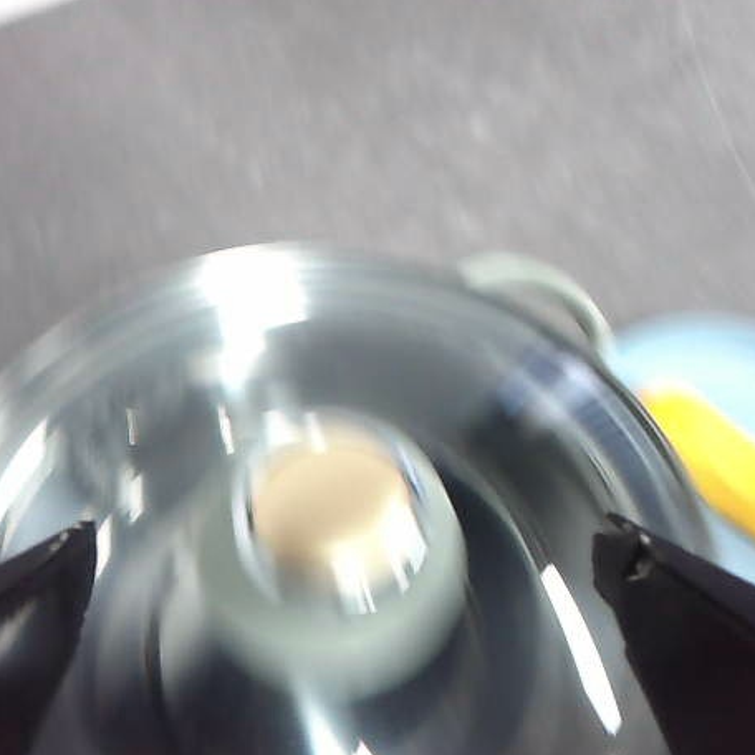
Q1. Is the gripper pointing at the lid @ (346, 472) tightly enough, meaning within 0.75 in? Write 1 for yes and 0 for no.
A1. 1

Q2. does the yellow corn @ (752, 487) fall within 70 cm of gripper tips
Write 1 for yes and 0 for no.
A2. 1

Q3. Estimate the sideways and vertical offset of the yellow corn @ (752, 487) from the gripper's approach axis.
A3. 192 mm right, 99 mm down.

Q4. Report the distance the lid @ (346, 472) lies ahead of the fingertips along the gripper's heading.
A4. 45 mm.

